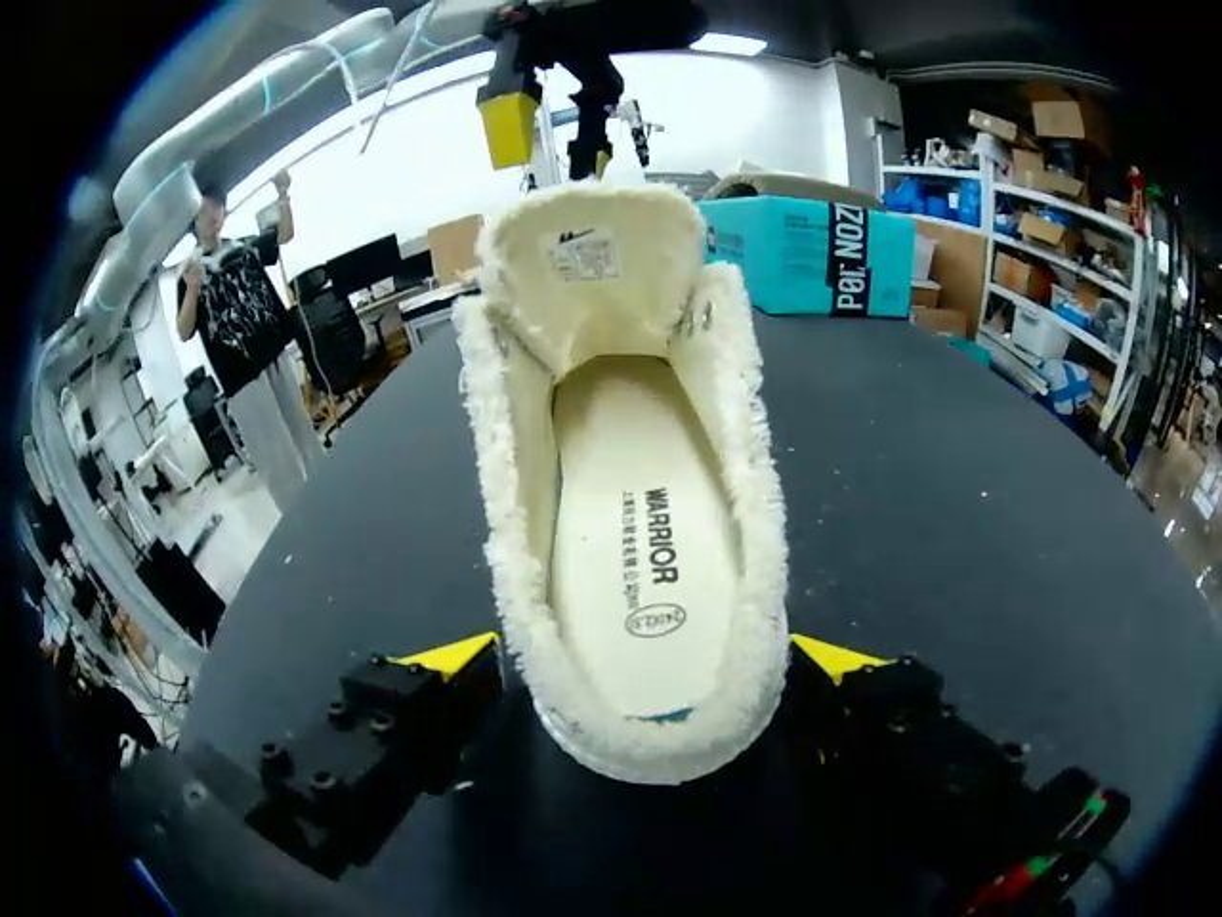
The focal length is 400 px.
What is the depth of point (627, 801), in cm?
8.7
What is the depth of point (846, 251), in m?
0.367
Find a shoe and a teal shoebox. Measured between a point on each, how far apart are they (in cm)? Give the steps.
Shoe: at (631, 486), depth ≈ 13.5 cm
Teal shoebox: at (812, 256), depth ≈ 37.3 cm
Difference across the image ≈ 33.4 cm
Depth difference = 37.3 - 13.5 = 23.8 cm
Distance = √(difference across the image² + depth difference²) = √(33.4² + 23.8²) = 41.0 cm
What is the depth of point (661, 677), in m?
0.080
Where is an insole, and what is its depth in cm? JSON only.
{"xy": [642, 554], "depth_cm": 11.3}
